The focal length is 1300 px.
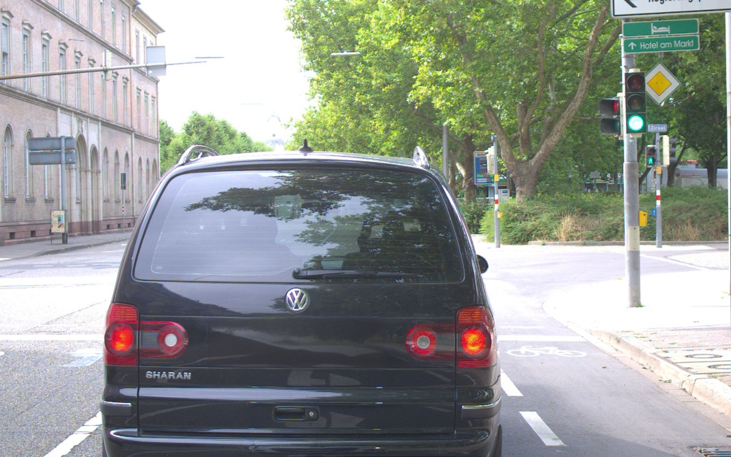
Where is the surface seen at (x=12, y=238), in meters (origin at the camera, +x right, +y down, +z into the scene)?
(-12.75, 0.53, 47.51)

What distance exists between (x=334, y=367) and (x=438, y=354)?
1.37ft

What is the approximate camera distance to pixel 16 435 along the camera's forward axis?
8474mm

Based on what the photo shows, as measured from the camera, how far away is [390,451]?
16.9 feet

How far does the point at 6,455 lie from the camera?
25.5ft

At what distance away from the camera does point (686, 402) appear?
10211 mm

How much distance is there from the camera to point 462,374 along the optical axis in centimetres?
520

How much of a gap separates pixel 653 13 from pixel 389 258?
12878 millimetres

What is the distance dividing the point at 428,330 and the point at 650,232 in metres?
34.7

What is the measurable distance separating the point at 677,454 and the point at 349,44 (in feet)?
182

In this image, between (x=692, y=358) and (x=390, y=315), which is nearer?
(x=390, y=315)

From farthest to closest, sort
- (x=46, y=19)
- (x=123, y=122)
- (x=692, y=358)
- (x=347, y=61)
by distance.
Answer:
(x=123, y=122) > (x=347, y=61) > (x=46, y=19) > (x=692, y=358)

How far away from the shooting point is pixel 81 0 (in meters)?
60.5

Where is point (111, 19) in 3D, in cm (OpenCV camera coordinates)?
(-1308, -1056, 6788)

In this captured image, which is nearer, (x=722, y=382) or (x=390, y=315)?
(x=390, y=315)

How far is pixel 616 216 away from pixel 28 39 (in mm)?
24666

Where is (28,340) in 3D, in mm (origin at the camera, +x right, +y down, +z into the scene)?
(-3607, 1248, 14070)

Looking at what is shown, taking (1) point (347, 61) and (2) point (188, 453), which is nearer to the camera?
(2) point (188, 453)

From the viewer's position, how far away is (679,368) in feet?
37.1

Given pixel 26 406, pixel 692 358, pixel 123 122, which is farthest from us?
pixel 123 122

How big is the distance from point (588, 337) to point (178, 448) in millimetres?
10055

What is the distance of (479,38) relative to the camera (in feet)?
150

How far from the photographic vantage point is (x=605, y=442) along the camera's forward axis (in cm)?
843
